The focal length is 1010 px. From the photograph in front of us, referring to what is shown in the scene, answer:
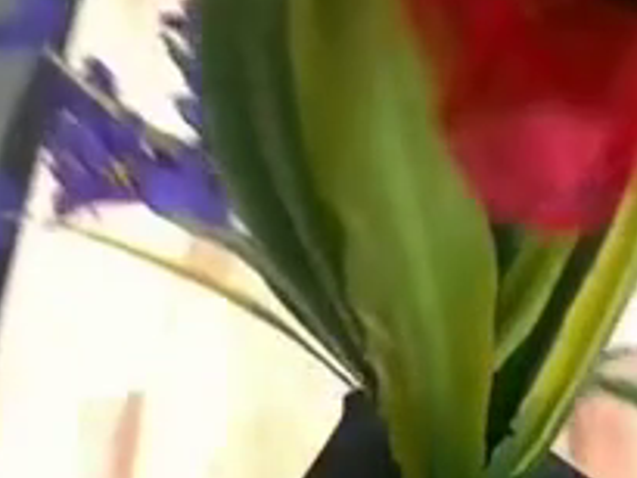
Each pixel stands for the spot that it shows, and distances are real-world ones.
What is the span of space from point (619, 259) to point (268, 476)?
45.8 cm

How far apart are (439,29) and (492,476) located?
0.036 meters

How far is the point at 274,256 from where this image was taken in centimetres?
7.8

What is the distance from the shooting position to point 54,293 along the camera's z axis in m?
0.593

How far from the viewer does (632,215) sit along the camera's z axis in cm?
7.2

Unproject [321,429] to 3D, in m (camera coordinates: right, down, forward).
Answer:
(0.002, 0.100, 0.524)

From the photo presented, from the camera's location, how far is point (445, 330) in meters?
0.077

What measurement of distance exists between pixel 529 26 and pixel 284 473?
0.467 metres

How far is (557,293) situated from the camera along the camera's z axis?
0.076 metres

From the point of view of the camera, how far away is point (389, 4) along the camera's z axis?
0.067m

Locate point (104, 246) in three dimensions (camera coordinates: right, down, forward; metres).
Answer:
(-0.128, 0.005, 0.607)

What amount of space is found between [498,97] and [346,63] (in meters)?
0.011

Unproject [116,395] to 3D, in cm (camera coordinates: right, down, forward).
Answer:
(-11.0, 8.6, 55.0)

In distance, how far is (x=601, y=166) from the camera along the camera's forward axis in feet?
0.227

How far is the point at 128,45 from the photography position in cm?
69.7

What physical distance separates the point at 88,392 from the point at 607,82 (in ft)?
1.697

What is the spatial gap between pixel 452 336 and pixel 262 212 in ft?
0.057

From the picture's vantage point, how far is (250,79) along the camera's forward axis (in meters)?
0.071
